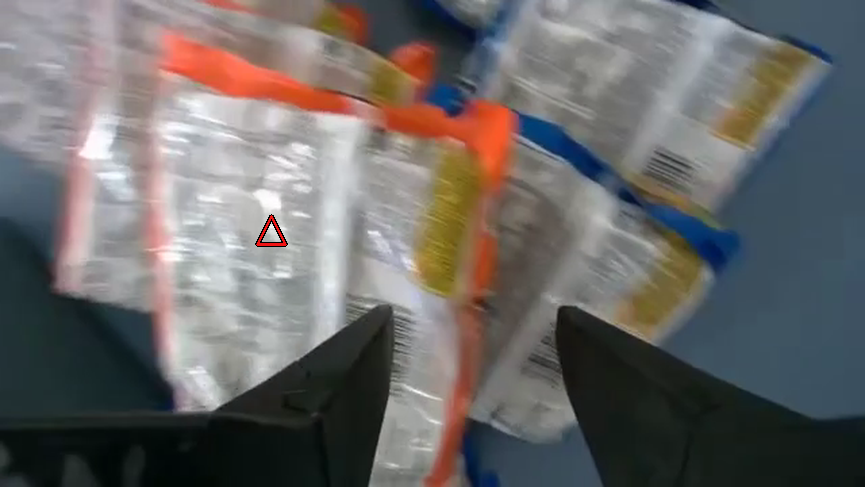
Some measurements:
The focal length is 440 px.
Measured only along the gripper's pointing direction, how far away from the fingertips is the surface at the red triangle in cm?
1.8cm.
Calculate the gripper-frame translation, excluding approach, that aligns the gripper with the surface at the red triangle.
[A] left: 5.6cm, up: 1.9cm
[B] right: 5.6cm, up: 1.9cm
A
